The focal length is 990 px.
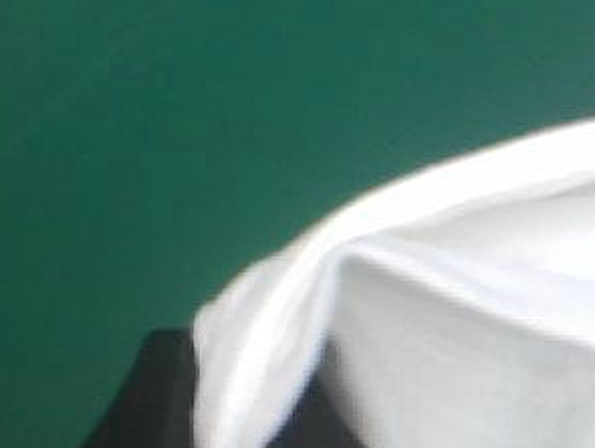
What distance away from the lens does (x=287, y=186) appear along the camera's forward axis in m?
0.303

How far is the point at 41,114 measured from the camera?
0.366 meters

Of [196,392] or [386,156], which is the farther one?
[386,156]

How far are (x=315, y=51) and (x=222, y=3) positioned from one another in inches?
1.87

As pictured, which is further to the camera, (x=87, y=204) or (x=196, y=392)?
(x=87, y=204)

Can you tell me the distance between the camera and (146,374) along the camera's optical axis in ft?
0.346

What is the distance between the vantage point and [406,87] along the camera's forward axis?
0.977ft

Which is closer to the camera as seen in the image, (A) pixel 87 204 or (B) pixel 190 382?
(B) pixel 190 382

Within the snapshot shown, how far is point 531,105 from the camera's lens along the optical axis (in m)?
0.277

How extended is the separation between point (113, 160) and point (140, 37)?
0.051m

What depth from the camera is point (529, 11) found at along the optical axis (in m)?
0.289

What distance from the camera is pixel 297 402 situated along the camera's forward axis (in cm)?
10.0

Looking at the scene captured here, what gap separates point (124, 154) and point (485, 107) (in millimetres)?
125

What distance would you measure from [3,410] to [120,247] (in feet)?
0.209

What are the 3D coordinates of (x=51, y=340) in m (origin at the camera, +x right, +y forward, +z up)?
(-0.080, 0.321, -0.038)

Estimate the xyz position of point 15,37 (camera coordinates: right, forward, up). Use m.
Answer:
(-0.114, 0.392, 0.075)

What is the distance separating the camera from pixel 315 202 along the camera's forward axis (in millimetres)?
296

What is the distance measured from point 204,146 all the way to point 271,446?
0.779 feet

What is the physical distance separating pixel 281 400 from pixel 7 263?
26.3 cm

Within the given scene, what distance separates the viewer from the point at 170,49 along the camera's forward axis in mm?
349

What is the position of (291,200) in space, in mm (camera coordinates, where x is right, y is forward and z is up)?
(-2, 300, 7)
